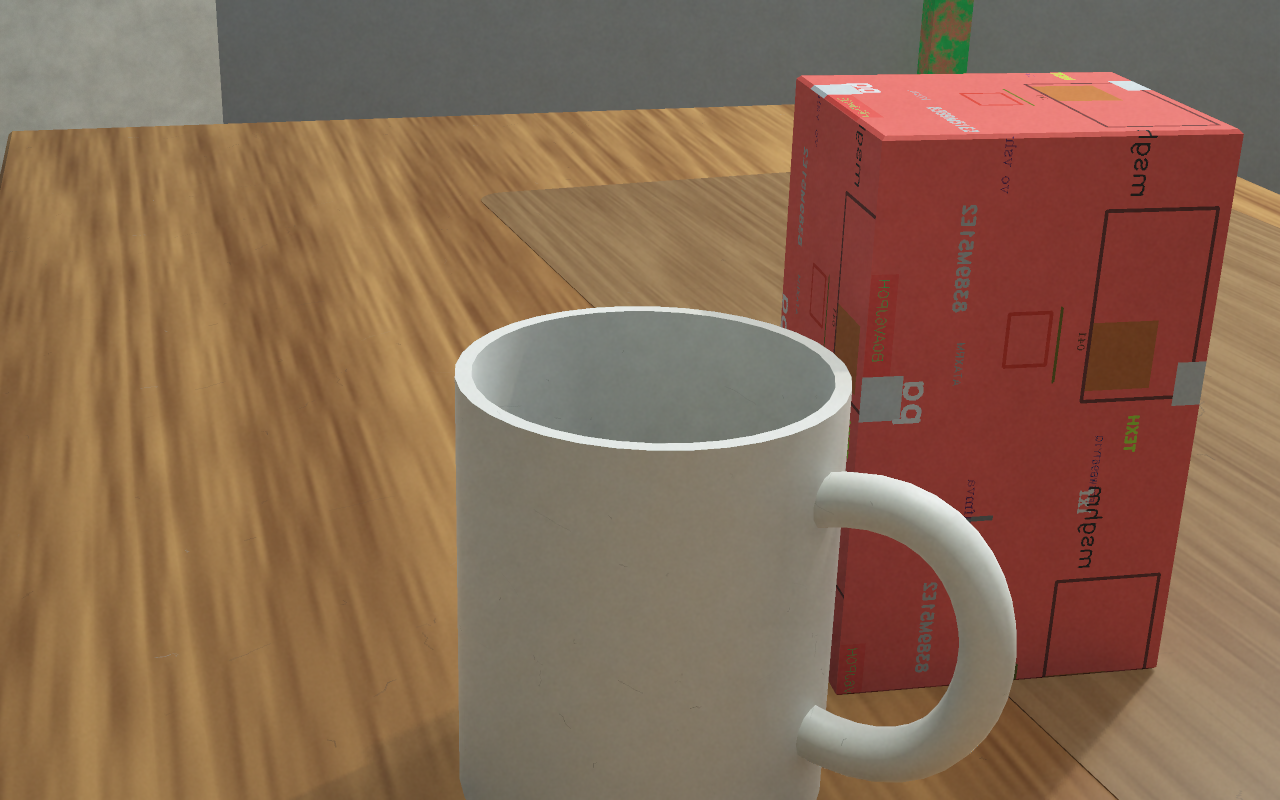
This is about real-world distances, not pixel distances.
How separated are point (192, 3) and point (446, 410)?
1.919 m

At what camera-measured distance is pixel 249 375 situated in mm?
535

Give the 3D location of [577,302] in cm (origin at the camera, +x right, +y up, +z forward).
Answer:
(-2.2, 3.5, 60.9)

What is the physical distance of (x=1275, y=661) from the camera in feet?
1.278

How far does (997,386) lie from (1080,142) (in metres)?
0.052

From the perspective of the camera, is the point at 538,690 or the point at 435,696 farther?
the point at 435,696

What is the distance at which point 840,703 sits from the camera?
14.50 inches

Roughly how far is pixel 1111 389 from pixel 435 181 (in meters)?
0.453

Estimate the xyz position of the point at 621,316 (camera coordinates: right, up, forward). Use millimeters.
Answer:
(-4, 17, 343)

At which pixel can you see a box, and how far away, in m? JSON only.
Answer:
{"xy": [1011, 345], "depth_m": 0.346}

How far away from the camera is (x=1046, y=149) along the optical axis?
33.1cm

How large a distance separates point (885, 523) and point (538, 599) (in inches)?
2.39

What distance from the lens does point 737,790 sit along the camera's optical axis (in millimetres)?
309

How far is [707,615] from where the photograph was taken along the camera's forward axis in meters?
0.292

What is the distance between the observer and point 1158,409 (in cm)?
35.8

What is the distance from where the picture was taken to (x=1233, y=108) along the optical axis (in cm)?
358.9

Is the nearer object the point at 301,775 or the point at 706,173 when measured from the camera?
the point at 301,775

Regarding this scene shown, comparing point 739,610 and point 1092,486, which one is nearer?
point 739,610
